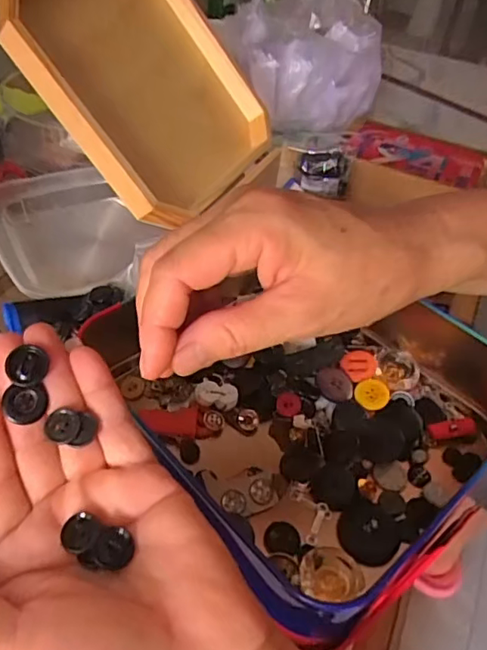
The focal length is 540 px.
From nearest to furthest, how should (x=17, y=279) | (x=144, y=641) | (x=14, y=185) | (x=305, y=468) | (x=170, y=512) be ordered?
(x=144, y=641), (x=170, y=512), (x=305, y=468), (x=17, y=279), (x=14, y=185)

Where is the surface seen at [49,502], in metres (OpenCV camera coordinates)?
(-0.075, 0.068, 0.206)

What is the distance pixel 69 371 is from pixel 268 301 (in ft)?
0.291

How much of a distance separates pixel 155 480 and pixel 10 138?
619 mm

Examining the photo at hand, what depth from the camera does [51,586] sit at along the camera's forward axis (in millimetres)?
182

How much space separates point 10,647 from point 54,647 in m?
0.015

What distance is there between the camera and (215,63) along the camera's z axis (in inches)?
23.90

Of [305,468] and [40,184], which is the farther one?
[40,184]

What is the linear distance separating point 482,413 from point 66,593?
0.255m

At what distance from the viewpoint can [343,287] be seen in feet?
0.707

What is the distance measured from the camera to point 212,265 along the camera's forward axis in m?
0.205

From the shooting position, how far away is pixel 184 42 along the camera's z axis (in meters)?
0.592

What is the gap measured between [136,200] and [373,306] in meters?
0.295

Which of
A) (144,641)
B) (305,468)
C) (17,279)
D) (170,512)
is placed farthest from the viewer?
(17,279)

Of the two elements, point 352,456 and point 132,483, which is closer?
point 132,483

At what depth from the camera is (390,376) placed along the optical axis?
35.0 cm

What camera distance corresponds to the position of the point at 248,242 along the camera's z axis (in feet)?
0.666

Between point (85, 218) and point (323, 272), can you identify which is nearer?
point (323, 272)

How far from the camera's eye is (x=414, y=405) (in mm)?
335

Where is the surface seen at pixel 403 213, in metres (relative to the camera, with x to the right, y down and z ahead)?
(0.070, -0.049, 0.241)

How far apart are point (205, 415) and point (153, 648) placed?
0.511 ft

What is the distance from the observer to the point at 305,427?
0.308 m

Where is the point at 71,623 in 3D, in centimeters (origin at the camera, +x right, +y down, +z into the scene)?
(-5.3, 9.1, 16.5)
